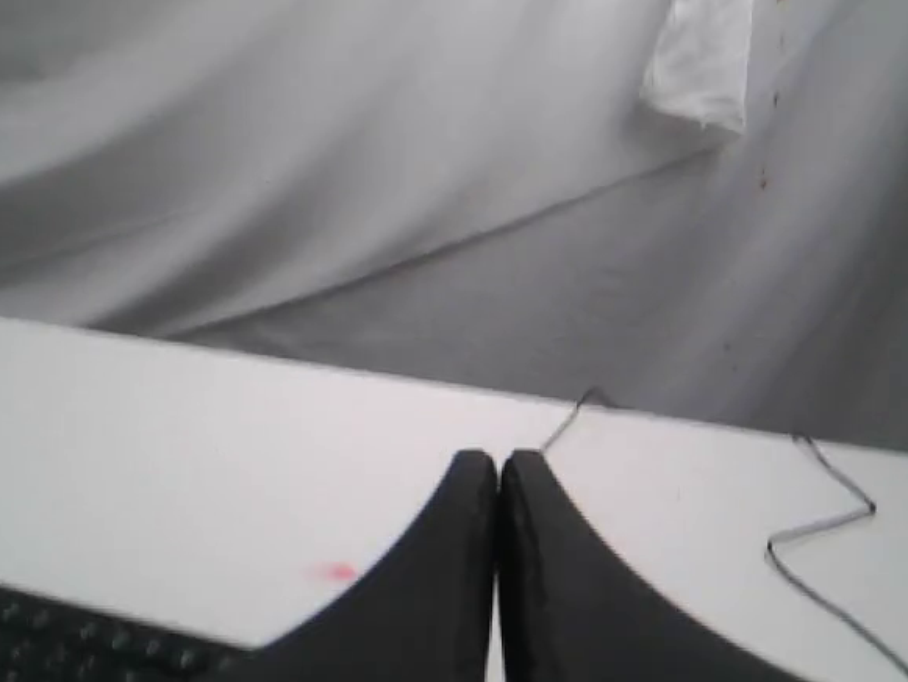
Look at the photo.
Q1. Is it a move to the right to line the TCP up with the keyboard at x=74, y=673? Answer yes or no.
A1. no

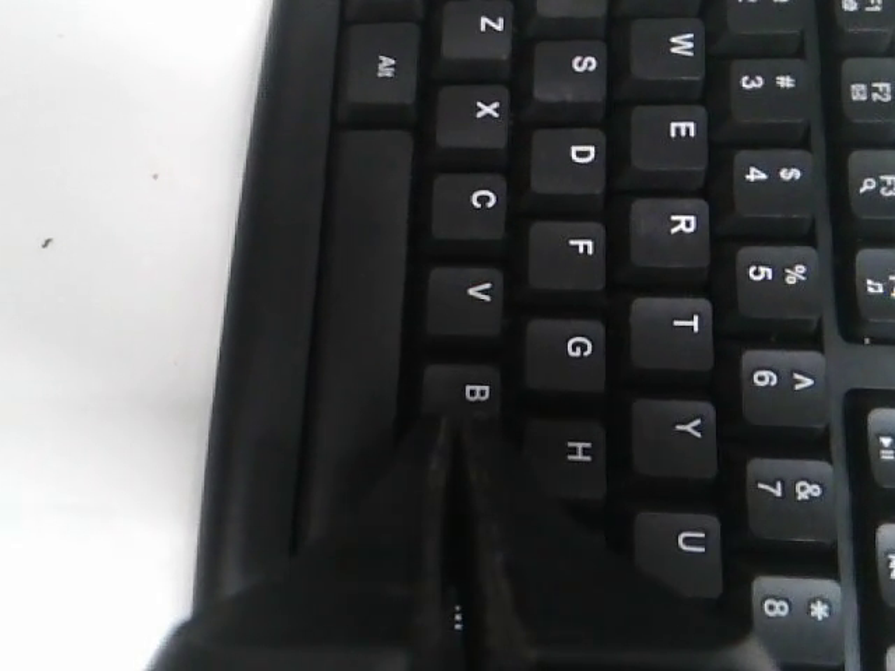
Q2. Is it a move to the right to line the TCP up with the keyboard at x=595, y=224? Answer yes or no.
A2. yes

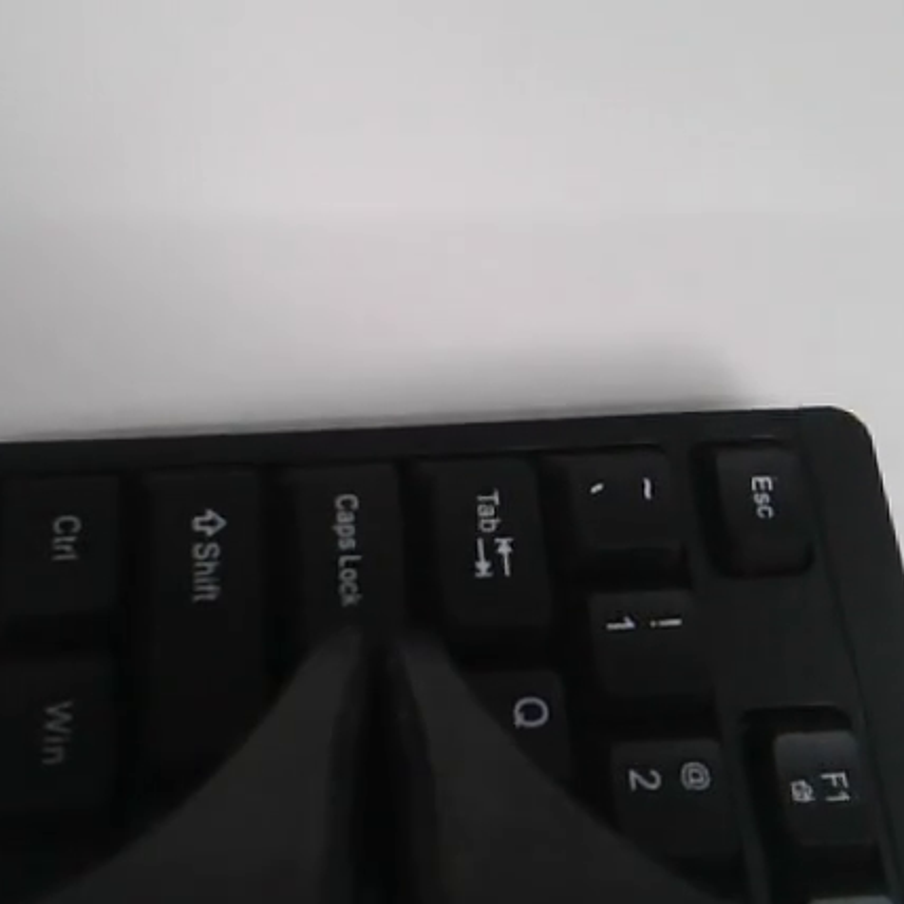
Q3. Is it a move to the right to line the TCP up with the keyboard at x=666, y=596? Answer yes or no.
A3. yes

